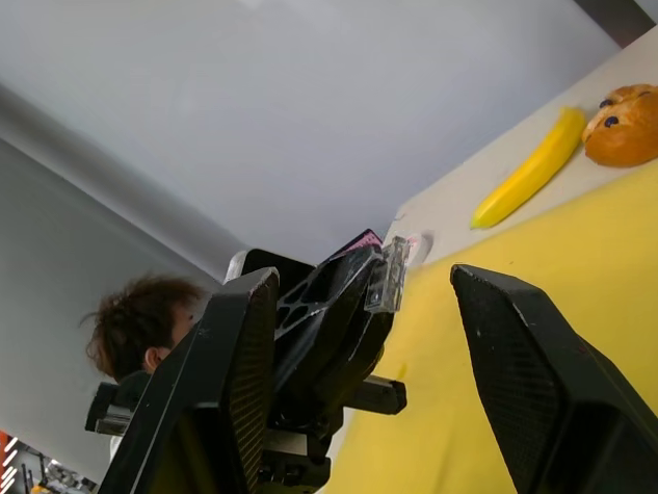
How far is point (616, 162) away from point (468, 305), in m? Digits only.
0.390
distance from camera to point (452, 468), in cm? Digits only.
31.0
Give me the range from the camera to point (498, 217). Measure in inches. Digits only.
20.3
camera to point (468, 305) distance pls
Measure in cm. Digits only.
10.1
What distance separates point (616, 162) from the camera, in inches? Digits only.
15.4
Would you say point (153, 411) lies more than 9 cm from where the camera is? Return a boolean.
False
